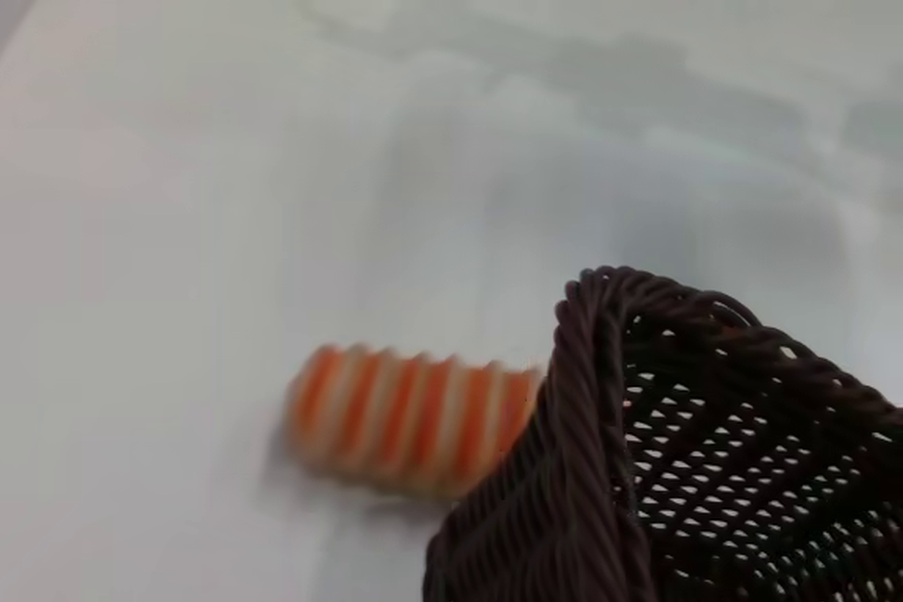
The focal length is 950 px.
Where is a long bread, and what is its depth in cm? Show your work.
Location: (409, 414)
Edge pixels: (400, 493), (417, 354)
Size in the image = sqrt((417 - 400)^2 + (493 - 354)^2) = 140 px
True size ≈ 6.8 cm
Distance from the camera = focal length * true size / size in the image = 950 * 6.8 / 140 = 46.1 cm
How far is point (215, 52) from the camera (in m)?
0.642
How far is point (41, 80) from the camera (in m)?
0.613
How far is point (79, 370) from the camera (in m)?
0.481
